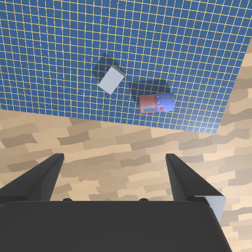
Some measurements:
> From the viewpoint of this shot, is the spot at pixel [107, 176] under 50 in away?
yep
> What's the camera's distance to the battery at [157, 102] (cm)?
It's roughly 35.0 cm from the lens.
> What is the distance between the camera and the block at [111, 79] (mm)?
Around 345 mm.
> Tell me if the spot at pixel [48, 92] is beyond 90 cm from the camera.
nope
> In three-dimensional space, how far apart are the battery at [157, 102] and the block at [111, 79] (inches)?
Around 3.5 in.
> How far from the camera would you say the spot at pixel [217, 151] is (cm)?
That's 43.1 cm.
